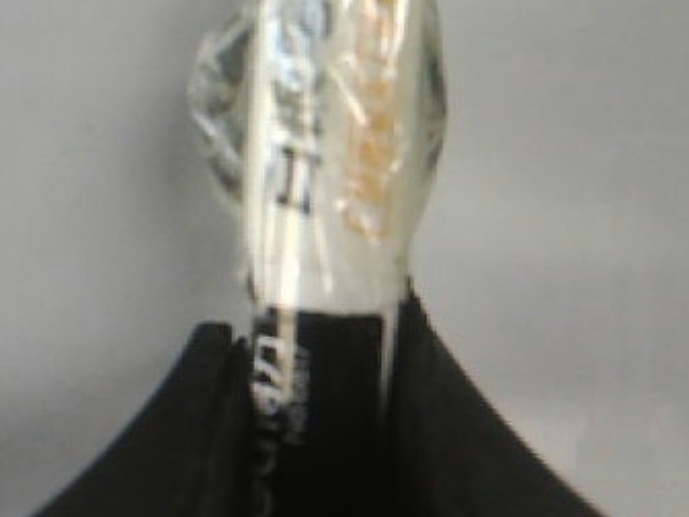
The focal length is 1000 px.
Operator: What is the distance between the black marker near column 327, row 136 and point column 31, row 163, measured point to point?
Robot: 5.2 centimeters
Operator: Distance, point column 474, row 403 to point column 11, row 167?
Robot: 7.1 centimeters
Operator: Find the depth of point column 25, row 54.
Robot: 12.7 centimeters
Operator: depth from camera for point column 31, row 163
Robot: 13.4 centimeters
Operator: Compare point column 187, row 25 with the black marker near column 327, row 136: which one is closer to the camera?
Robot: The black marker near column 327, row 136
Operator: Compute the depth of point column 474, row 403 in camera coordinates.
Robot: 10.2 centimeters
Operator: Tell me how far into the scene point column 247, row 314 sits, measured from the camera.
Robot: 15.6 centimeters
